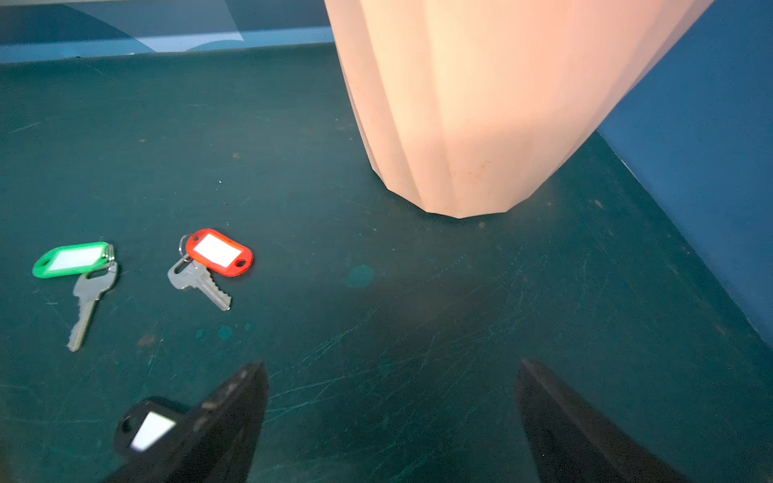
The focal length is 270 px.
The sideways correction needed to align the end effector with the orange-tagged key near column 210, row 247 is 0.126 m left.
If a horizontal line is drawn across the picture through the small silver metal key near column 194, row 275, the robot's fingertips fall below it.
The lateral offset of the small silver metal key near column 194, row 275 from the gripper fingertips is 0.132 m left.
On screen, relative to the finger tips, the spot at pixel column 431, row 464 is lower.
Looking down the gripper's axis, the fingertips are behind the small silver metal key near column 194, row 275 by 0.091 m.
